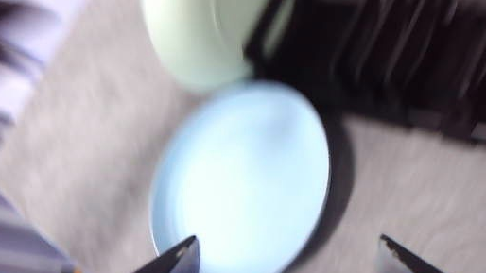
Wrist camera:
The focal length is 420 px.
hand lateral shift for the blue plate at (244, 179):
44mm to the left
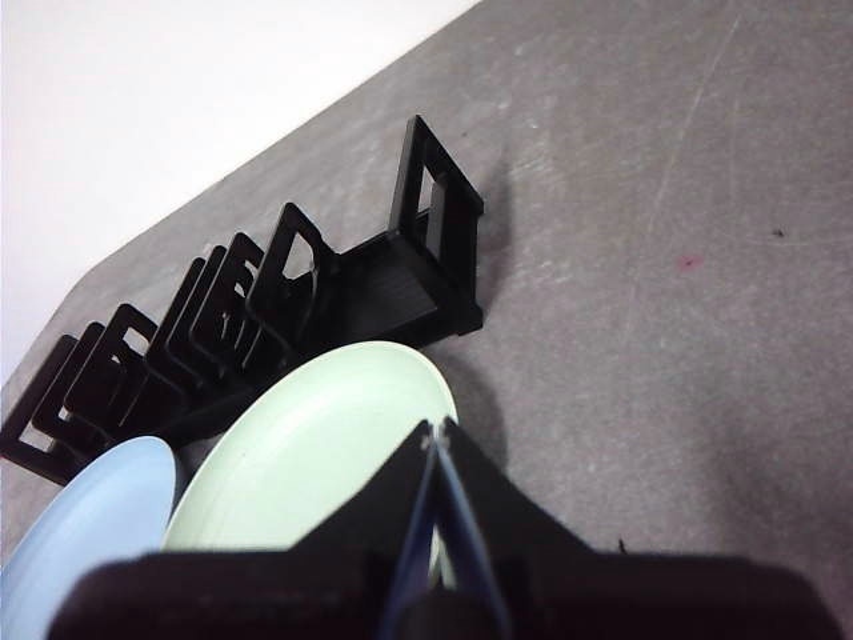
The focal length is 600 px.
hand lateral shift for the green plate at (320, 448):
65mm to the left
